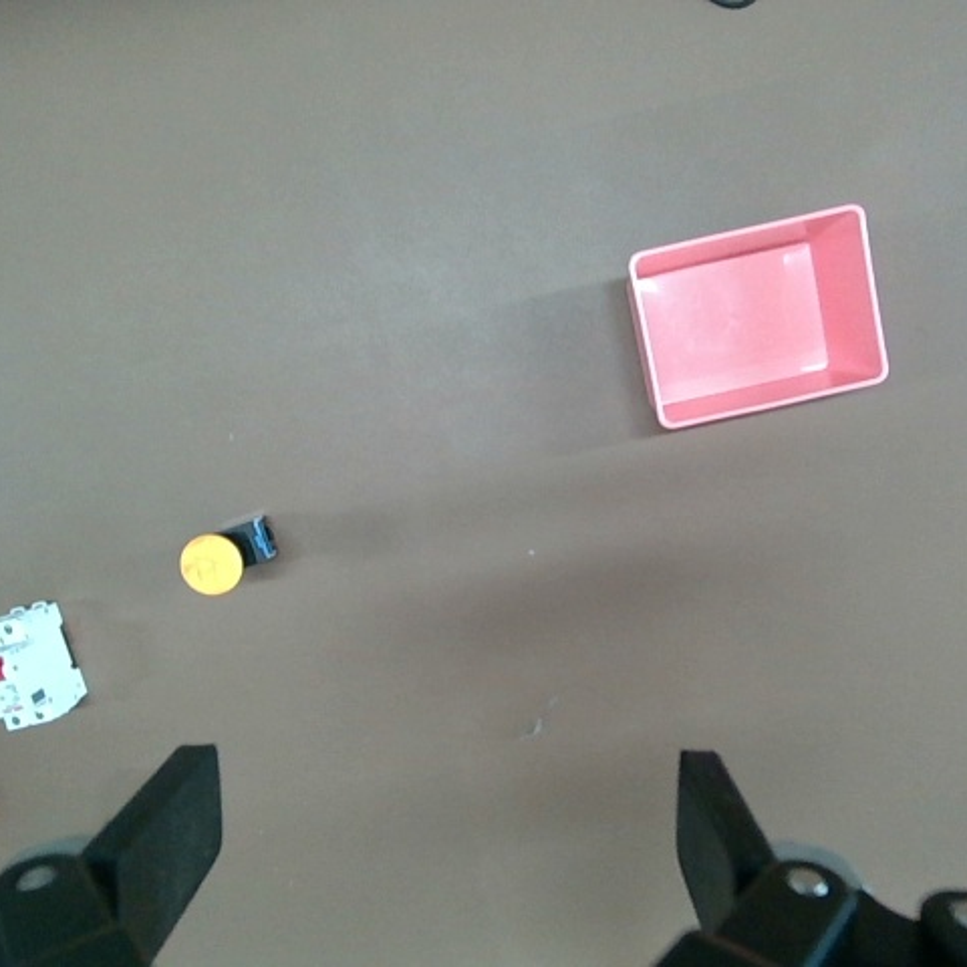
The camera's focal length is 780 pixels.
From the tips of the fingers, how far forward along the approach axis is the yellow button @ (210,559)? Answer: 0.330 m
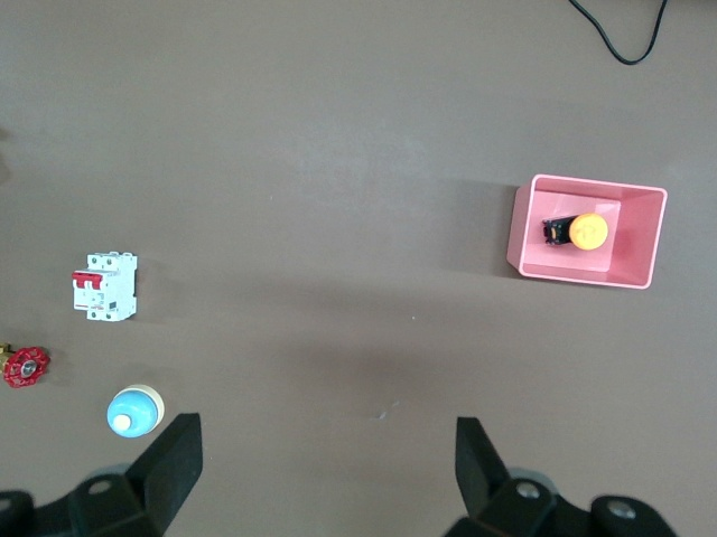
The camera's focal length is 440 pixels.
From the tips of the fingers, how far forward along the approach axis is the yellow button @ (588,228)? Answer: 0.292 m
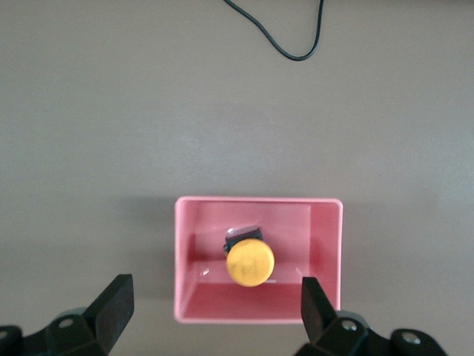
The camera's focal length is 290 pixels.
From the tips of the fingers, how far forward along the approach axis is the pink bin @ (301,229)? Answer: 0.152 m
